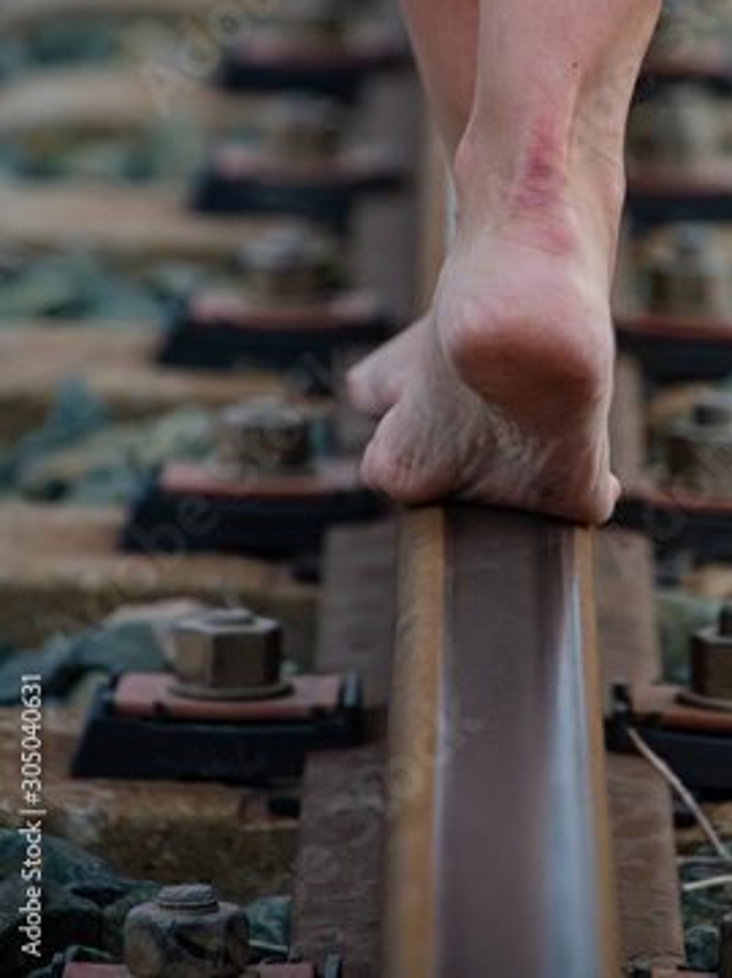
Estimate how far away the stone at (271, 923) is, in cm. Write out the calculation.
Edge pixels: (272, 896), (272, 944)
True span ≈ 2.0 cm
Apparent span = 944 - 896 = 48 px
Focal length ≈ 6740 px
Distance = focal length * true span / apparent span = 6740 * 2.0 / 48 = 280.8 cm
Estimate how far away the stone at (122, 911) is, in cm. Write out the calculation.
Edge pixels: (155, 883), (113, 957)
True span ≈ 3.5 cm
Apparent span = sqrt((155 - 113)^2 + (957 - 883)^2) = 85 px
Distance = focal length * true span / apparent span = 6740 * 3.5 / 85 = 277.5 cm
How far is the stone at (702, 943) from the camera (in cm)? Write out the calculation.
Edge pixels: (702, 921), (702, 971)
True span ≈ 2.0 cm
Apparent span = 971 - 921 = 50 px
Distance = focal length * true span / apparent span = 6740 * 2.0 / 50 = 269.6 cm
